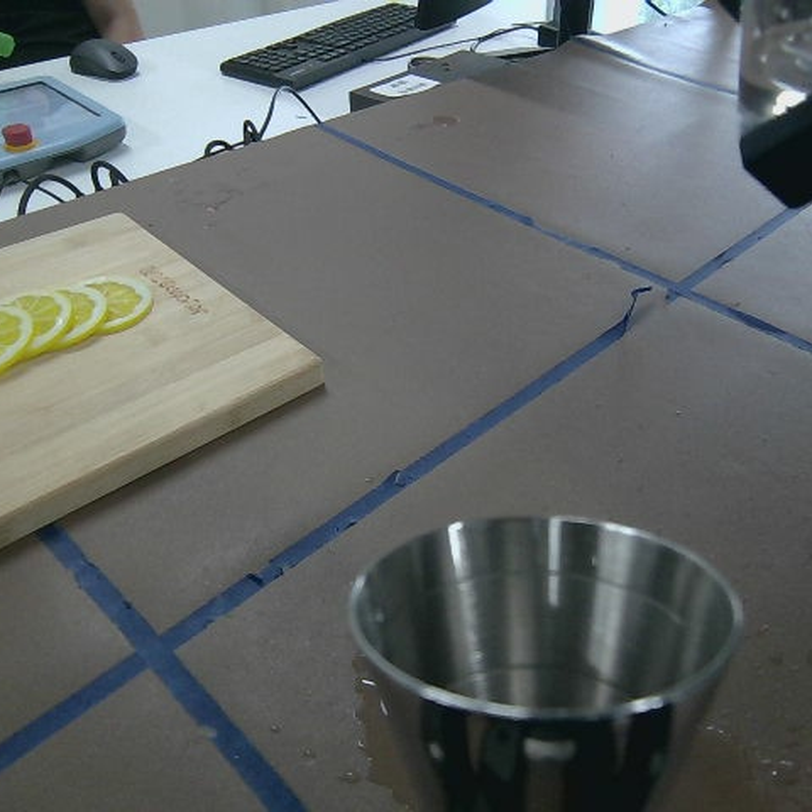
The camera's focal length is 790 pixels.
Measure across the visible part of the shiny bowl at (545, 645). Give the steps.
True span ≈ 5.1 cm
Edge pixels: (366, 663), (729, 663)
Span in the image = 729 − 366 = 363 px
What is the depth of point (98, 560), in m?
0.346
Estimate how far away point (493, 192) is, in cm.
64.7
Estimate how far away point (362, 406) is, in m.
0.432
